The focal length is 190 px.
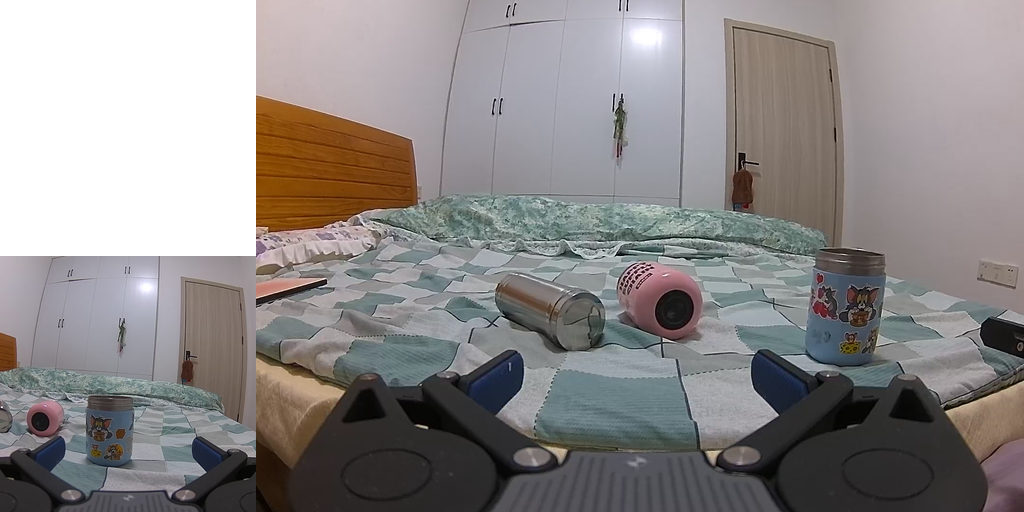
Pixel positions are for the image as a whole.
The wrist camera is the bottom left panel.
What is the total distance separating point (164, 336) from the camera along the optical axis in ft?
7.649

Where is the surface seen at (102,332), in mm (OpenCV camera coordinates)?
(-327, -658, 2431)

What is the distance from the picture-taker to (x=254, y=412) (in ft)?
6.371

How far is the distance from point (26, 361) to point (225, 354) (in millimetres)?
2665

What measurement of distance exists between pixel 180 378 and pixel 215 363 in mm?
502

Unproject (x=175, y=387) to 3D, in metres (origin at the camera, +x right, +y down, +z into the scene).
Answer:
(0.306, 0.022, 1.220)

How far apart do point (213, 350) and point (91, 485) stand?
2.381 meters

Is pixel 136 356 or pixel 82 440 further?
pixel 136 356

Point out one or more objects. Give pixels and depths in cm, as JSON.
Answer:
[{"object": "blue cup", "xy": [110, 429], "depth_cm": 28.9}, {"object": "pink cup", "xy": [45, 421], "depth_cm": 41.2}]

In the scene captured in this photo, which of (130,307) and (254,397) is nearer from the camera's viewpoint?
(254,397)

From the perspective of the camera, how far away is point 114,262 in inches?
95.53

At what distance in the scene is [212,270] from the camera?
2247mm

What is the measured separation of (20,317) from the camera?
7.176 feet

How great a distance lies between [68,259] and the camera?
99.34 inches

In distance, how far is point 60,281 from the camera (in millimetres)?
2532

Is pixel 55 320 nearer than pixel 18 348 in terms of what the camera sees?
No

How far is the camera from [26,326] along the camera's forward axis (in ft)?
7.710

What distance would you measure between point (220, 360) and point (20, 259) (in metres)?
2.920
